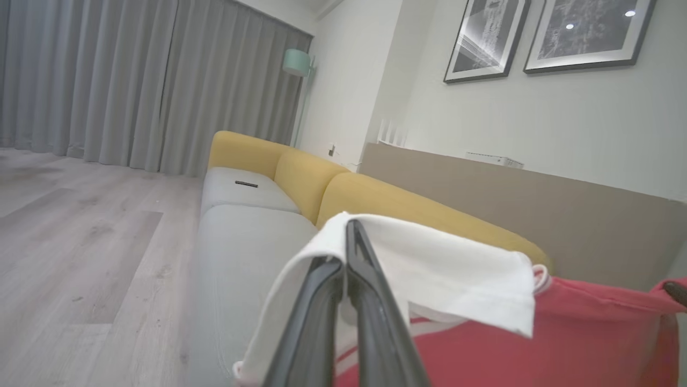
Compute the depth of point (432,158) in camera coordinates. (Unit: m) Around 1.306 metres.
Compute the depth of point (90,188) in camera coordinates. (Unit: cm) Around 201.0 centimetres.
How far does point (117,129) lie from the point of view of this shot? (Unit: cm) Around 277.2 centimetres.
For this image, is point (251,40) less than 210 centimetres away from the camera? No.
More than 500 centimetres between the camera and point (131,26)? No.
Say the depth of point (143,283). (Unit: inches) Around 45.0 inches.
